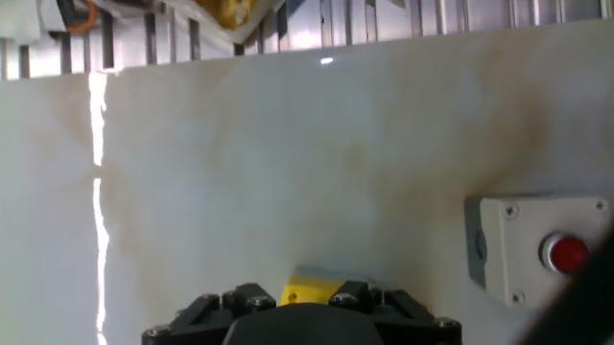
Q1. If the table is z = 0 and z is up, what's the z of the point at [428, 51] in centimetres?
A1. 0.0 centimeters

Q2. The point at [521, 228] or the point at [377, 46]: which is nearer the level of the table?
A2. the point at [377, 46]

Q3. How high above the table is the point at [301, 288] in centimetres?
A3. 6.3 centimeters

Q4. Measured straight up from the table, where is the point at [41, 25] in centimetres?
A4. 1.8 centimeters

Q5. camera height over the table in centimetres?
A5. 38.1 centimeters

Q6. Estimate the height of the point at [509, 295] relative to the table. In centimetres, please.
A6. 8.1 centimeters

